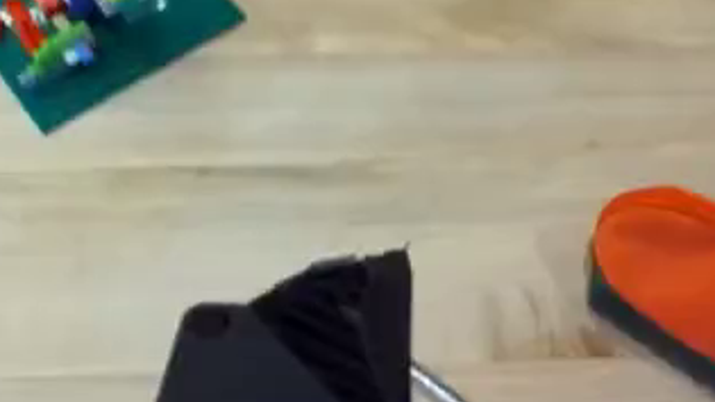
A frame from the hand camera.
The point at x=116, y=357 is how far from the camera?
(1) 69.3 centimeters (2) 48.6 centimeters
2
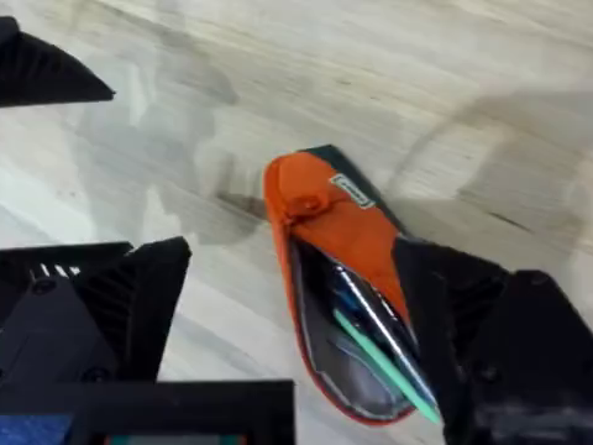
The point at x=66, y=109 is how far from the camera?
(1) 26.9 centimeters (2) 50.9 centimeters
2
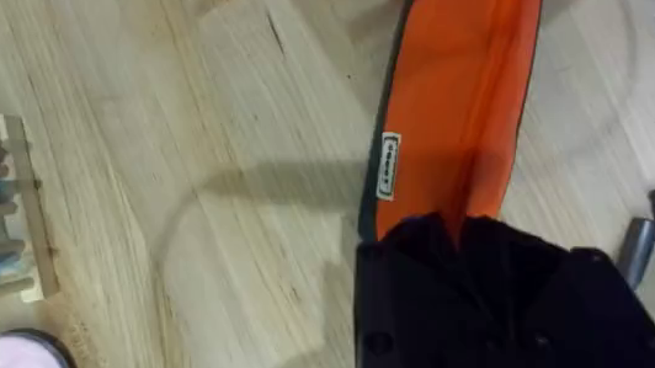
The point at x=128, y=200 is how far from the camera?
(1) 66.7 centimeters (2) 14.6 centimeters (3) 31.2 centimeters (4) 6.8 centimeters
3
